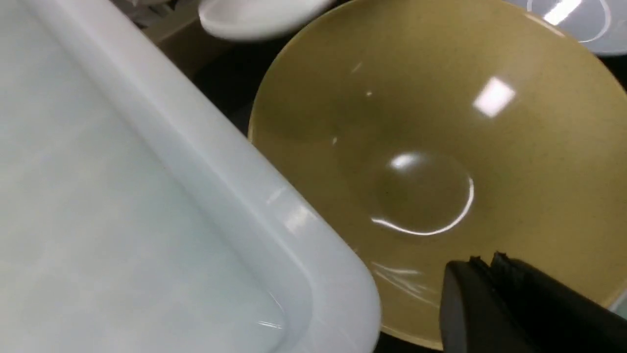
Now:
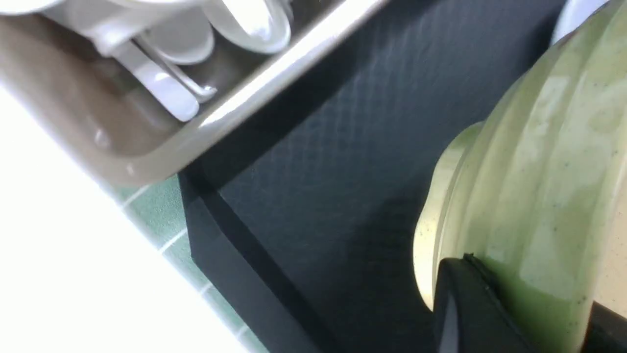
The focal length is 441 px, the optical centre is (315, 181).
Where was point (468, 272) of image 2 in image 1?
on the gripper
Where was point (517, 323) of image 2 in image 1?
on the gripper
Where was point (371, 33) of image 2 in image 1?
out of view
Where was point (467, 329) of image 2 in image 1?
on the gripper
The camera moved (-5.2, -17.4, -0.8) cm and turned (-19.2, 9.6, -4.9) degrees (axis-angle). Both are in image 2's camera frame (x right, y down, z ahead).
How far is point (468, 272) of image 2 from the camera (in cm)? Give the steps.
Same point in image 1: it moves with the camera, so can't triangulate
Estimated depth ~ 10.6 cm
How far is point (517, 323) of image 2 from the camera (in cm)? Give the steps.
Same point in image 1: it moves with the camera, so can't triangulate
Estimated depth ~ 9.2 cm
